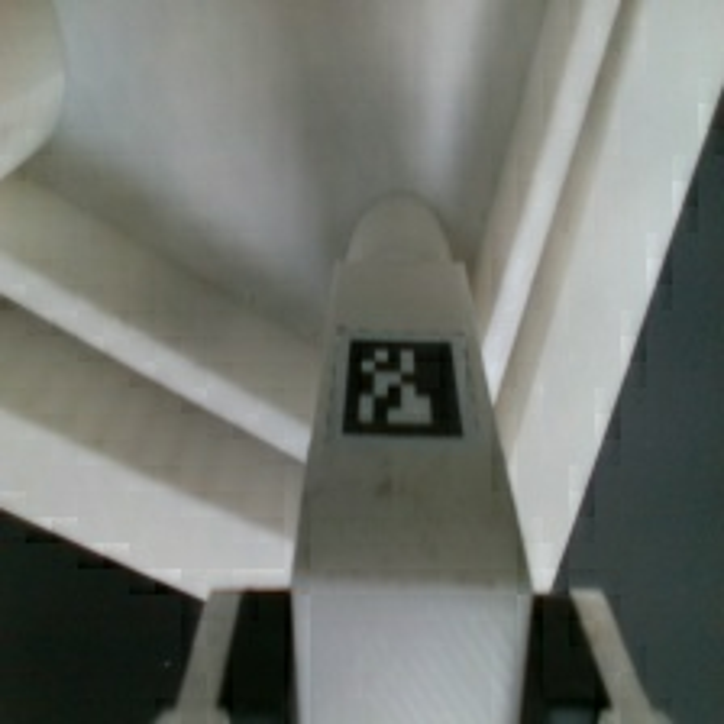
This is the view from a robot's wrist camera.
Query: Looking at this photo, what's the depth of pixel column 302, row 428?
Result: 144 millimeters
Query: Estimate the true distance between pixel column 576, row 606 and pixel column 638, row 664.
Result: 136 millimeters
Query: Checking: how far is pixel column 576, row 606 from my camera right now?
Result: 79 millimeters
Query: quick check: pixel column 425, row 214 or pixel column 531, row 260 closer to cam?
Result: pixel column 531, row 260
Query: Quick sanity check: pixel column 256, row 360 more than 100 millimeters out from the camera?
Result: yes
